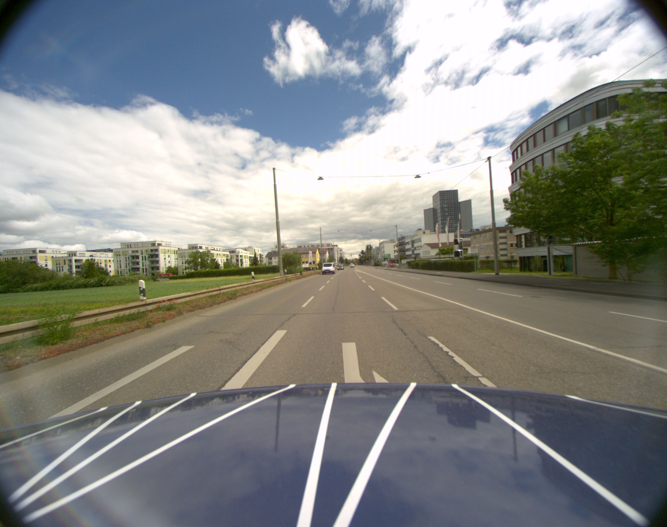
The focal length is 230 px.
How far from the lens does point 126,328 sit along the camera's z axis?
18.8 ft

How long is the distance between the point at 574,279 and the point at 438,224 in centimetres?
2425

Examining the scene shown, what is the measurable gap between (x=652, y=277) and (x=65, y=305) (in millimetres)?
46798

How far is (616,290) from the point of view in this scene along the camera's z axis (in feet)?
33.3

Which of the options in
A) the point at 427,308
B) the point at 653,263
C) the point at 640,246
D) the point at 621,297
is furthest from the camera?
the point at 640,246

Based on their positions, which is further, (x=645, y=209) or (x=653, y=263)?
(x=653, y=263)

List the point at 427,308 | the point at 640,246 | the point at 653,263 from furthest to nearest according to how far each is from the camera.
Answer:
1. the point at 640,246
2. the point at 653,263
3. the point at 427,308

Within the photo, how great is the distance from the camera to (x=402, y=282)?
19789mm

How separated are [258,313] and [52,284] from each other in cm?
9320

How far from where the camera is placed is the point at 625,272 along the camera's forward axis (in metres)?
14.1

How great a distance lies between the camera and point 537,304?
28.6 feet

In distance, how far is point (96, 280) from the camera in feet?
210

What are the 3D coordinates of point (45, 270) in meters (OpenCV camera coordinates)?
(-93.01, 1.52, 75.22)

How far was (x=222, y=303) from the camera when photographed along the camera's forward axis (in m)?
9.59

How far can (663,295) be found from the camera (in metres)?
8.63

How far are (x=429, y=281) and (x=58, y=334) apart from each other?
20163mm

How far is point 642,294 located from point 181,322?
16570 mm

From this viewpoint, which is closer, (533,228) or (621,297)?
(621,297)

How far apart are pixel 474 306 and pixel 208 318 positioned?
942 cm

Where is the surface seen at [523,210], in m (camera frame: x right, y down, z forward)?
(12.60, -3.71, 15.64)

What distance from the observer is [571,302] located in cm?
867

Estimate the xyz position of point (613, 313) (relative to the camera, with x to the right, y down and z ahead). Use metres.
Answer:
(8.21, 1.40, 6.91)

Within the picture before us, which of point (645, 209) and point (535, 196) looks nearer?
point (645, 209)
